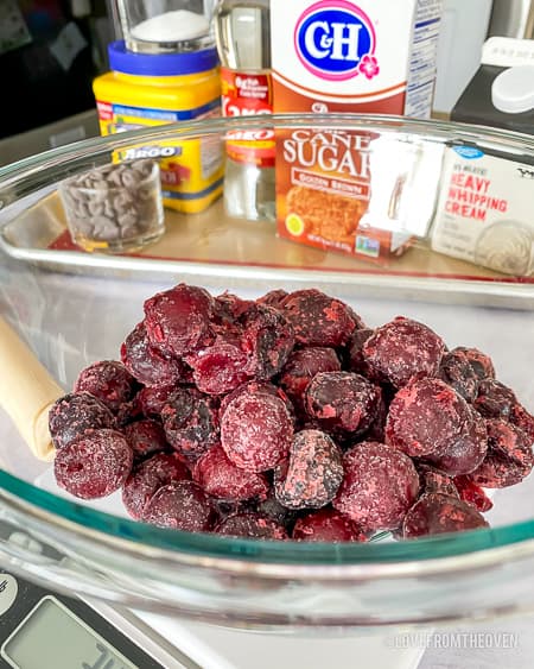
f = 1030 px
Q: Kindly provide the distance between point (x=80, y=522) and the frozen cherry seen at (x=376, y=486).
A: 38 mm
B: 77 mm
C: 18 mm
A: B
Q: How far into the scene is the frozen cherry seen at (x=376, y=486), counting from the camera?
A: 156 mm
B: 91 mm
C: 266 mm
D: 53 mm
A: C
Q: What's the z-distance of point (x=343, y=515) from the camera?
A: 270 mm
B: 1968 mm
C: 1015 mm
D: 523 mm
A: A
Q: Distance of point (x=433, y=352) relative to point (x=151, y=479)?
A: 87 mm
B: 43 mm
A: A
Q: Say the depth of point (x=151, y=479).
A: 545 mm
B: 149 mm
C: 285 mm
A: C
